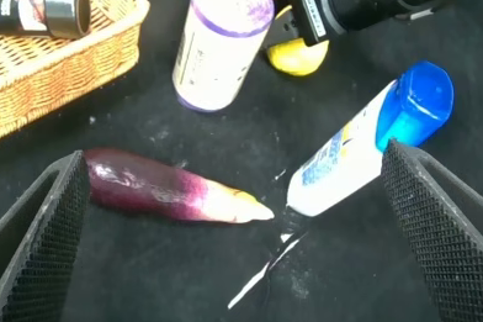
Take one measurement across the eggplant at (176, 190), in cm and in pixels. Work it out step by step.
True size: about 3.9 cm
Opposite edges: (170, 217), (182, 169)
Size in pixels = sqrt((182 - 170)^2 + (217 - 169)^2) = 49 px
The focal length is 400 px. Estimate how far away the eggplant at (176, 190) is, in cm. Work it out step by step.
Depth = focal length * true size / size in pixels = 400 * 3.9 / 49 = 31.8 cm
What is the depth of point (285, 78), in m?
0.433
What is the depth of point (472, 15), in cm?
56.6
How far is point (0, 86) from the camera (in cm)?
28.0
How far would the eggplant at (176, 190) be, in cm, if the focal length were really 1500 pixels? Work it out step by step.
Depth = focal length * true size / size in pixels = 1500 * 3.9 / 49 = 119.4 cm
